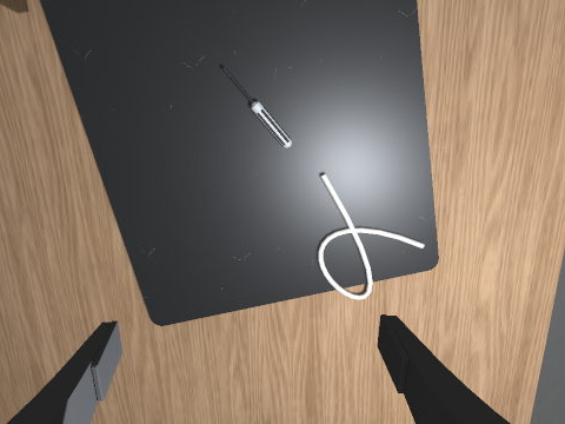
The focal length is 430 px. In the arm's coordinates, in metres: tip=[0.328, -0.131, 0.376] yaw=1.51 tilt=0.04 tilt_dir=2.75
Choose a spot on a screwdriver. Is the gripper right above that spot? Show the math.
Screwdriver: at (265, 117)
Going straight down, the gripper lands at: (242, 165)
Offset right in the image ≈ 0.024 m
Offset up in the image ≈ 0.051 m
Image right, in the arm's axes = (cos(yaw), sin(yaw)) = (cos(1.51), sin(1.51)) = (0.061, 0.998)
Image up, in the arm's axes = (-sin(yaw), cos(yaw)) = (-0.998, 0.061)
Move = offset right × image right + offset up × image up = 0.024 × (0.061, 0.998) + 0.051 × (-0.998, 0.061) = (-0.049, 0.027) m
Target = tip + move = (0.328, -0.131) + (-0.049, 0.027) = (0.279, -0.104) m
Distance to move = √((-0.049)² + 0.027²) = 0.056 m
Lined up (within 0.02 m)? 0.056 ≥ 0.02, so no
